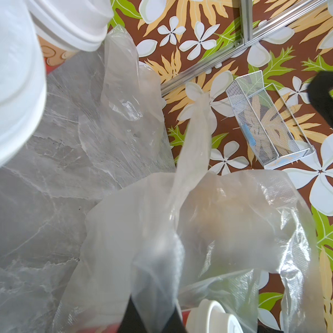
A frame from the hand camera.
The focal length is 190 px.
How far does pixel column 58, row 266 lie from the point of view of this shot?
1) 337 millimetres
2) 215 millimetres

2

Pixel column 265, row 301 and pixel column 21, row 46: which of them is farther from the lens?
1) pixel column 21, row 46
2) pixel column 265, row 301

2

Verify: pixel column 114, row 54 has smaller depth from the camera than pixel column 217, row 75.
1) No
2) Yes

2

